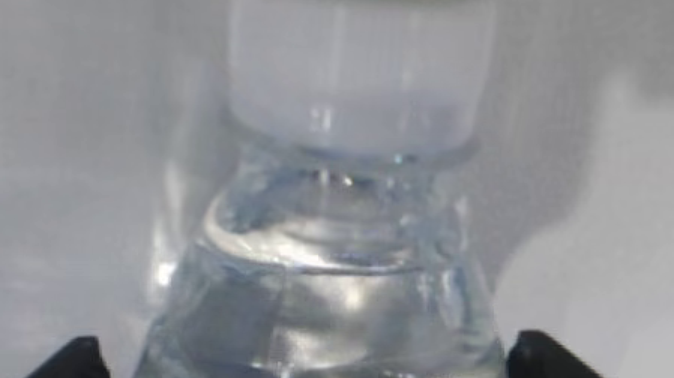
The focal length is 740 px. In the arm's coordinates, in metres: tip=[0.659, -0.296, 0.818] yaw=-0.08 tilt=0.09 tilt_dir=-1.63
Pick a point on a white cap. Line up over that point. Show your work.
White cap: at (355, 60)
Going straight down, the gripper lands at: (301, 354)
Offset right in the image ~ 0.008 m
Offset up in the image ~ 0.045 m
Image right, in the arm's axes = (cos(yaw), sin(yaw)) = (cos(-0.08), sin(-0.08)) = (0.997, -0.080)
Image up, in the arm's axes = (-sin(yaw), cos(yaw)) = (0.080, 0.997)
Move = offset right * image right + offset up * image up = 0.008 * (0.997, -0.080) + 0.045 * (0.080, 0.997) = (0.012, 0.044) m
New position = tip + move = (0.659, -0.296) + (0.012, 0.044) = (0.671, -0.252) m
Distance to move = sqrt(0.012**2 + 0.044**2) = 0.046 m
Lined up already (within 0.02 m)? 0.046 >= 0.02, so no
